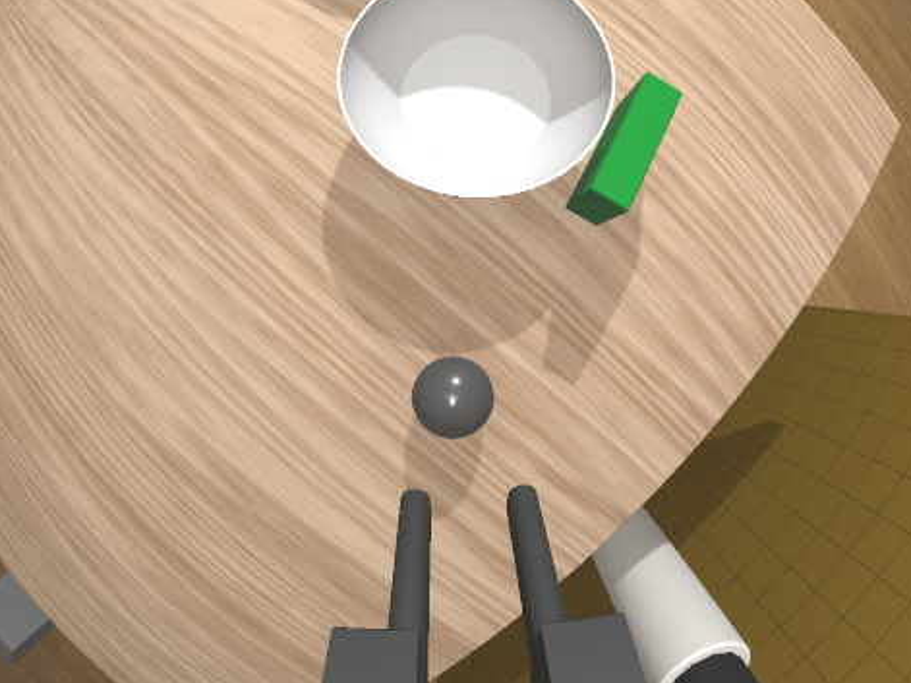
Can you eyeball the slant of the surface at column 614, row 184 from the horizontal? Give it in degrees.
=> around 0°
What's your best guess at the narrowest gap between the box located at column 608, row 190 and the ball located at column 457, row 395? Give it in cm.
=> around 9.8 centimeters
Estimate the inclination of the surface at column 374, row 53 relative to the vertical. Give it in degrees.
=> around 31°
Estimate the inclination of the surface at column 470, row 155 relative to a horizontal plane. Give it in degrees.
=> around 2°
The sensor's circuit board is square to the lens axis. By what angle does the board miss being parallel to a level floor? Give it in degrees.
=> around 7°
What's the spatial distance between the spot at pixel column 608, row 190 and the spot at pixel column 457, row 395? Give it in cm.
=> around 11.7 centimeters
